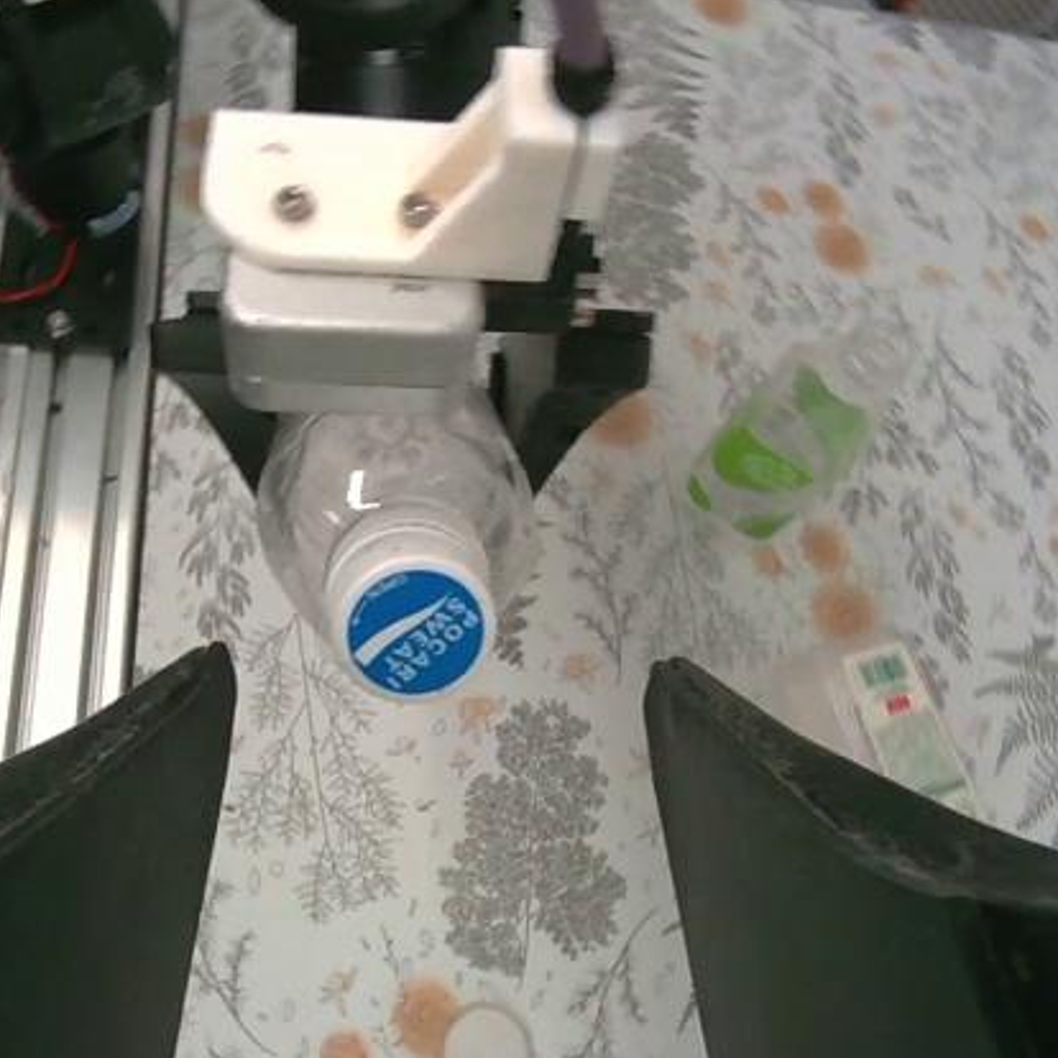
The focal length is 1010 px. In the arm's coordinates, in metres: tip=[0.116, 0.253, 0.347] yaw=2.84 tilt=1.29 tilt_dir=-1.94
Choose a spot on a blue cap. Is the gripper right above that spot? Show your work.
Blue cap: at (389, 522)
Where the gripper would land: (300, 884)
Gap right in the image ~ -0.004 m
Gap up in the image ~ 0.039 m
Image right, in the arm's axes = (cos(yaw), sin(yaw)) = (cos(2.84), sin(2.84)) = (-0.955, 0.297)
Image up, in the arm's axes = (-sin(yaw), cos(yaw)) = (-0.297, -0.955)
Move = gap right * image right + gap up * image up = -0.004 * (-0.955, 0.297) + 0.039 * (-0.297, -0.955) = (-0.008, -0.038) m
Goal = tip + move = (0.116, 0.253) + (-0.008, -0.038) = (0.108, 0.215) m
Length of the move = sqrt((-0.008)**2 + (-0.038)**2) = 0.039 m
Lined up (within 0.02 m)? 0.039 >= 0.02, so no
